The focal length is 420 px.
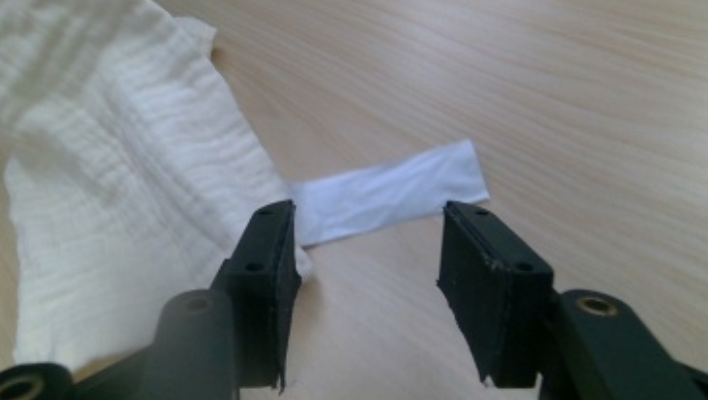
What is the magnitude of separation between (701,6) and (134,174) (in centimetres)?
32.7

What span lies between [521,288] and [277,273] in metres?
0.042

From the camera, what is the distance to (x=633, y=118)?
0.207 meters

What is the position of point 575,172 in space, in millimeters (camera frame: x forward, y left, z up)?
(193, -99, 12)

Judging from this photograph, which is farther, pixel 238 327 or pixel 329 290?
pixel 329 290

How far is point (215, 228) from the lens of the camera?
0.187m

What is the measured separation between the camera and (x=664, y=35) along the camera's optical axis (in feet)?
0.783

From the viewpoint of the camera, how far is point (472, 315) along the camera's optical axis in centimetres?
8.4

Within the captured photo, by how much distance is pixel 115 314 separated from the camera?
0.574 feet

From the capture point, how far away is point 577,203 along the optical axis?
184mm

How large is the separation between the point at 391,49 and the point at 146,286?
19.2 cm

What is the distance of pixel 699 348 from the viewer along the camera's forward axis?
0.147 metres

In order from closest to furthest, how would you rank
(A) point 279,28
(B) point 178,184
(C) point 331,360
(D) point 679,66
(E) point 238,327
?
(E) point 238,327, (C) point 331,360, (B) point 178,184, (D) point 679,66, (A) point 279,28

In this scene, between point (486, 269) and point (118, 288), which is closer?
point (486, 269)

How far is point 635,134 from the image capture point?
0.201 meters

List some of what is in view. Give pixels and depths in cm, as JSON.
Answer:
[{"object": "cloth", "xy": [117, 151], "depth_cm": 22.5}, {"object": "white label", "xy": [397, 196], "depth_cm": 19.5}]

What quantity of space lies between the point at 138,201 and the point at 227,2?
18.7 cm

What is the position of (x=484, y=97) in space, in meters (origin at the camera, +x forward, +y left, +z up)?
(0.227, -0.069, 0.054)
